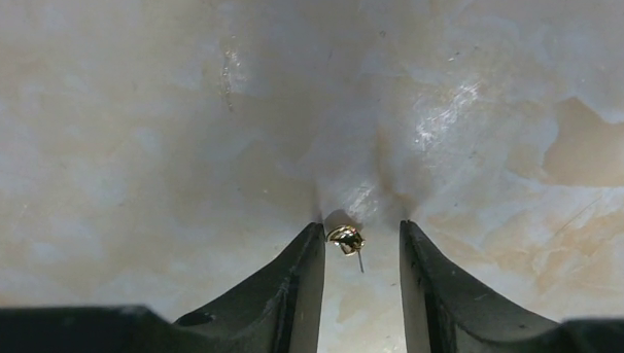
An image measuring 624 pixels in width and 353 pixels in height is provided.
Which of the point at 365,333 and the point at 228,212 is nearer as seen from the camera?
the point at 228,212

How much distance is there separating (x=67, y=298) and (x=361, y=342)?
0.368 ft

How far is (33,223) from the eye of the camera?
0.15 meters

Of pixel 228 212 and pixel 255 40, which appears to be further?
pixel 228 212

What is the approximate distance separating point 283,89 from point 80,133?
0.06 meters

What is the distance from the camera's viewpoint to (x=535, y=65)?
0.391 ft

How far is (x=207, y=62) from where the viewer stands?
4.84 inches

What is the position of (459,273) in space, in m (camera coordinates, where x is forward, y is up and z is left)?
(0.089, -0.020, -0.030)

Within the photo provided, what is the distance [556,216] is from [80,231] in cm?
16.1

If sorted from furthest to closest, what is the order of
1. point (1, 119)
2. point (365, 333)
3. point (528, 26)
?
point (365, 333) → point (1, 119) → point (528, 26)

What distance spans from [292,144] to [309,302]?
0.05 meters

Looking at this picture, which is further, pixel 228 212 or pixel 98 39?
pixel 228 212

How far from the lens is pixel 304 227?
12.2 cm

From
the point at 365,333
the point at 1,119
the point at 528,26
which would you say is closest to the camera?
the point at 528,26

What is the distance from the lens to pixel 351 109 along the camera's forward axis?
5.07 inches

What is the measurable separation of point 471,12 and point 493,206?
6.6 cm

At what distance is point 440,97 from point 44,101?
0.366 feet

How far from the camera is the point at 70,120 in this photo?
0.13m

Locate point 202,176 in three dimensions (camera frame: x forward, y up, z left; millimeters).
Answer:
(143, 0, 34)

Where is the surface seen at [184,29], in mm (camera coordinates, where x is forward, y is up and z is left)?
(118, 39, 33)

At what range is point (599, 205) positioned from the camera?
0.472 feet

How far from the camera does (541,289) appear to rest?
16.6 cm

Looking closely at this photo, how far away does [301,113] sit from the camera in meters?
0.13
